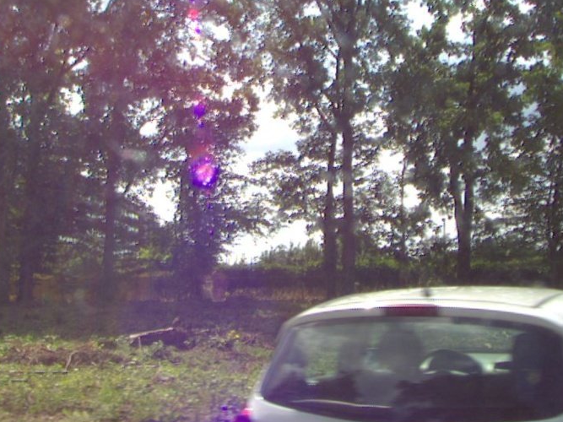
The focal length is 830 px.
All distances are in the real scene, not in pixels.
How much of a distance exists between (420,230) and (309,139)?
7892mm

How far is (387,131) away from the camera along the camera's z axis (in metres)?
46.1

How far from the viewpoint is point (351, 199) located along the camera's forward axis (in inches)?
1813

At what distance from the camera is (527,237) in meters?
46.0

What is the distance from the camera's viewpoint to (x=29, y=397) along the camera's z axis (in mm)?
9654

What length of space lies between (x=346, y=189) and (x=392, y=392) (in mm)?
42835

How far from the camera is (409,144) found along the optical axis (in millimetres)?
46761

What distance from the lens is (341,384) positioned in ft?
12.2

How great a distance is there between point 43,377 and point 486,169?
4071 centimetres

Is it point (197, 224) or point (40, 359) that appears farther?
point (197, 224)

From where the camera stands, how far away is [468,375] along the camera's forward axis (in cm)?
530

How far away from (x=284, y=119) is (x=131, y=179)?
1020cm

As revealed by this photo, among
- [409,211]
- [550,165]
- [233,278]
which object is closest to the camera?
[550,165]

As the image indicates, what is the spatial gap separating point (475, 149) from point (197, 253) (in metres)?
17.1

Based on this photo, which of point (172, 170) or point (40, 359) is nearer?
point (40, 359)

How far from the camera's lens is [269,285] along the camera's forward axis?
174 ft

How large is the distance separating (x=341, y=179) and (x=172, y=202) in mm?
11752

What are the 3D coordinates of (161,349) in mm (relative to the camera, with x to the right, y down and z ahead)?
(-2633, 2897, 17734)

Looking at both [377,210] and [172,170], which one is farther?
[172,170]

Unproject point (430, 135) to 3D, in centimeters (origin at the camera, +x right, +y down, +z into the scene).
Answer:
(825, -399, 4795)

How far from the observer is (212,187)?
4592 centimetres

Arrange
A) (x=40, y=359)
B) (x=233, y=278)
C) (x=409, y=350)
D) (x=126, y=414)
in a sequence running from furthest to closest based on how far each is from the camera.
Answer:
1. (x=233, y=278)
2. (x=40, y=359)
3. (x=126, y=414)
4. (x=409, y=350)

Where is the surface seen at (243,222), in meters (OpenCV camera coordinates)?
(-2.18, 0.61, 45.87)
